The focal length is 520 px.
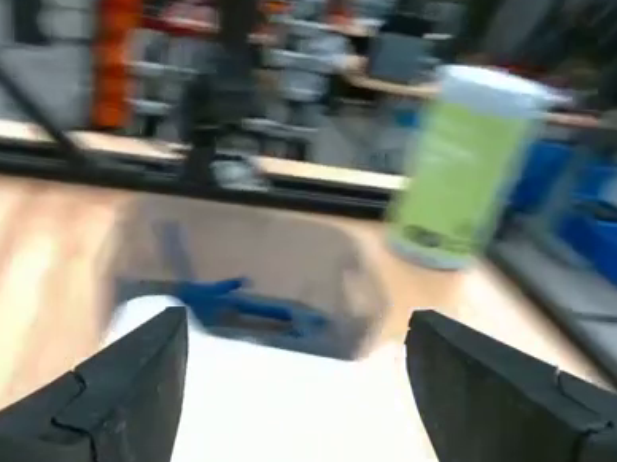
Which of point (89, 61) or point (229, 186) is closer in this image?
point (229, 186)

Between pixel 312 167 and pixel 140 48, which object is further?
pixel 140 48

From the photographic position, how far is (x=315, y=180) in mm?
725

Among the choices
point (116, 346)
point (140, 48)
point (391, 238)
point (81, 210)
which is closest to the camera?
point (116, 346)

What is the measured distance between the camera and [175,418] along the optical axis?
91 mm

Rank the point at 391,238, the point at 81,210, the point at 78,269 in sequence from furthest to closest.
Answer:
the point at 391,238 > the point at 81,210 > the point at 78,269

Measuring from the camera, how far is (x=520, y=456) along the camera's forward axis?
0.072m

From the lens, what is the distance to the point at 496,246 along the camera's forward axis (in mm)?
666

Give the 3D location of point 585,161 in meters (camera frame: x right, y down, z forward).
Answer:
(1.558, -0.395, 3.119)

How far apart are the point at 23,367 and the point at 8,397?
28 millimetres

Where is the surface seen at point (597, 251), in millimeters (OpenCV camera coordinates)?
(1520, 112, 2924)

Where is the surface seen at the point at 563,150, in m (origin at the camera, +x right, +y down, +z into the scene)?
(1.401, -0.448, 3.038)

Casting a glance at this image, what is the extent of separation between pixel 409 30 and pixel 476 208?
5.742 ft

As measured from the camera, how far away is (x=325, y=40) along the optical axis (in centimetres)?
218.2

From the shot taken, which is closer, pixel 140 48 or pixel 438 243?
pixel 438 243

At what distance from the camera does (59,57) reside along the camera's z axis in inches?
95.49

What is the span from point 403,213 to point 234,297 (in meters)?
0.255

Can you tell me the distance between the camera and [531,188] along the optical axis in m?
3.218

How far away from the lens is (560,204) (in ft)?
10.343

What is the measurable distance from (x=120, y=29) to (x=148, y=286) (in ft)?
7.137

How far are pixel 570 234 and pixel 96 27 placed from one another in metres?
2.743

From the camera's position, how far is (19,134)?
61.5 centimetres

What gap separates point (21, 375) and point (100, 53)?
232.8 cm
